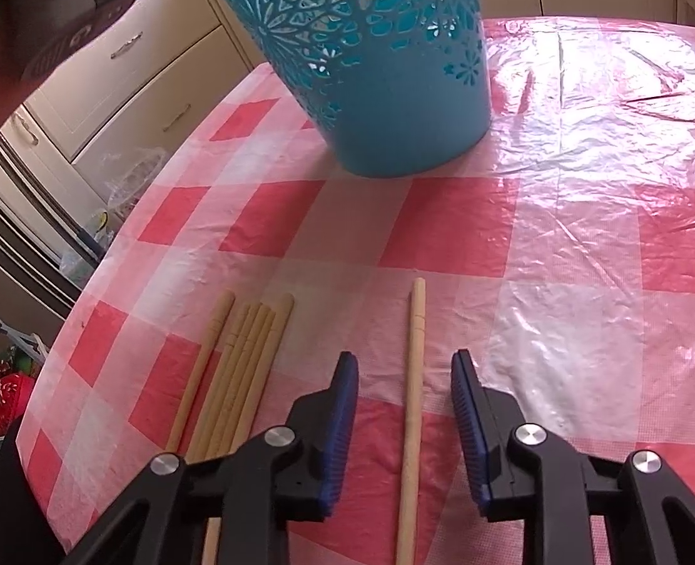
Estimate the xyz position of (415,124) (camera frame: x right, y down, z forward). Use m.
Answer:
(0.031, -0.075, 0.169)

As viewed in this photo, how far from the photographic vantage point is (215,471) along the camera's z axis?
0.262 ft

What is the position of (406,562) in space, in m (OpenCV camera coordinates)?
(0.014, 0.087, 0.095)

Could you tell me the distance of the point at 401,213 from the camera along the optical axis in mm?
181

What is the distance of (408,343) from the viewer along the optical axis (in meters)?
0.141

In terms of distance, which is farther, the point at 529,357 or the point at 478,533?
the point at 529,357

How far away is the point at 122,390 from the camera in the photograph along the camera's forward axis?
0.632 feet

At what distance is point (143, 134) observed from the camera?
107.6 cm

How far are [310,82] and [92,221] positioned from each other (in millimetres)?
1042

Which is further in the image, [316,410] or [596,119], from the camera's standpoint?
[596,119]

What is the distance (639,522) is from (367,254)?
0.488 ft

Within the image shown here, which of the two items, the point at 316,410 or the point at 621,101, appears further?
the point at 621,101

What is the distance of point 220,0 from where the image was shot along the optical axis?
110.4cm

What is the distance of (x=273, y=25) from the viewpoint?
133mm

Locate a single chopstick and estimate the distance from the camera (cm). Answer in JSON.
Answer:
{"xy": [414, 383], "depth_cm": 13.0}

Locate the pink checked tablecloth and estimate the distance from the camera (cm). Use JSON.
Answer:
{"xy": [625, 239], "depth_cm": 12.3}

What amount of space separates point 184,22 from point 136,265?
50.98 inches

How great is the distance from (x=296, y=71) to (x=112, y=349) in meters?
0.200

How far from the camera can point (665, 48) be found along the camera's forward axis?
16.8cm
